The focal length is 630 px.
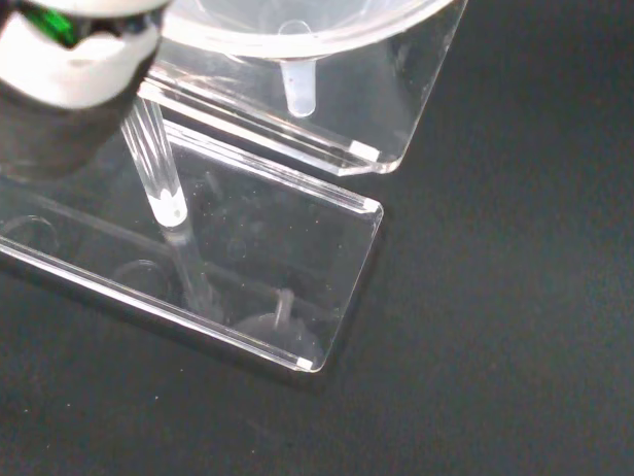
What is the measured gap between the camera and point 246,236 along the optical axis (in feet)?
1.050

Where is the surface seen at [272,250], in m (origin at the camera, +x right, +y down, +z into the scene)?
(-0.023, 0.007, 0.318)

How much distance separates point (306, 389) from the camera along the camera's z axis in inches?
11.50

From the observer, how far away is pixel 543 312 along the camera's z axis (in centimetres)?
31.5

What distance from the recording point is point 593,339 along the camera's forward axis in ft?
1.020

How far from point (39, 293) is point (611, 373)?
277 millimetres

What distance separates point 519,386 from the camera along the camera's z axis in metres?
0.299

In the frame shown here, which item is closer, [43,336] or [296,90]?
[296,90]

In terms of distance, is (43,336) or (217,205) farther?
(217,205)

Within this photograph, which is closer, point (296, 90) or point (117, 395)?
point (296, 90)

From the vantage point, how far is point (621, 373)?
0.305 m

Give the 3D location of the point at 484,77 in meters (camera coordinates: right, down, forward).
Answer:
(0.099, -0.095, 0.373)

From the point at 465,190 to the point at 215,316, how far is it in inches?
5.88

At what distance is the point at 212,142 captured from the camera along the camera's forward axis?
1.119 ft

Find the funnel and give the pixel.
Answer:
[301,35]

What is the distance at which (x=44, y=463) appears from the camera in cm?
27.3

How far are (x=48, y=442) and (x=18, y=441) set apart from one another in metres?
0.013

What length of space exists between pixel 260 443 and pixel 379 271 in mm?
101
